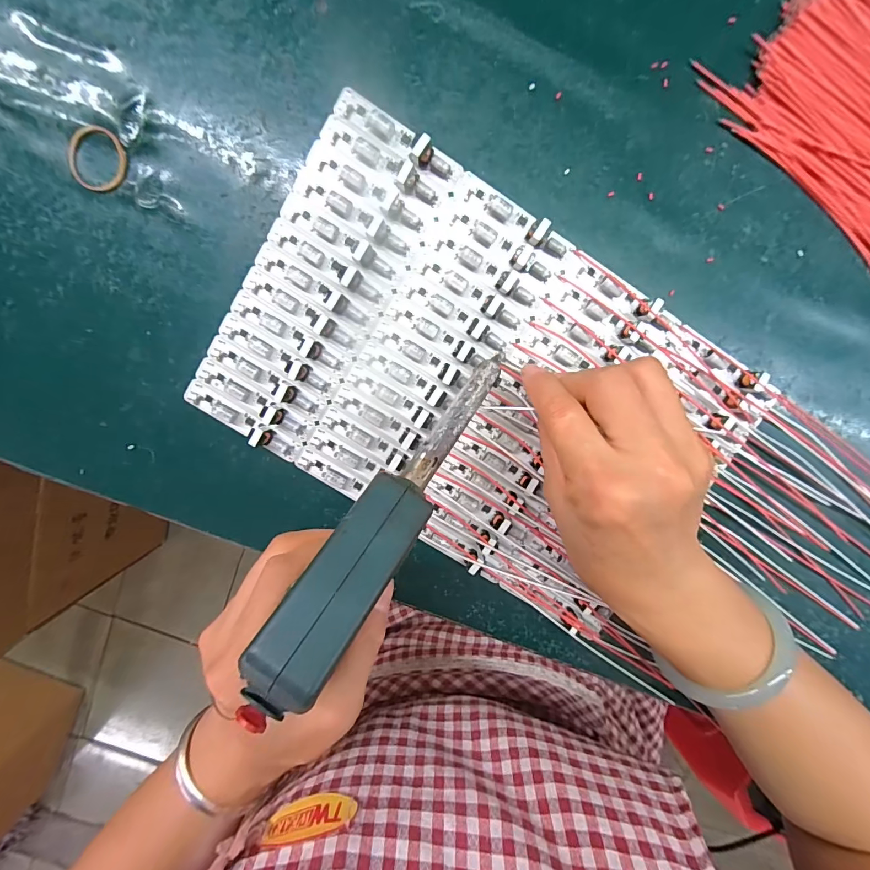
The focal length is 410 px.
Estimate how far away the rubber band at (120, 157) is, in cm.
22.5
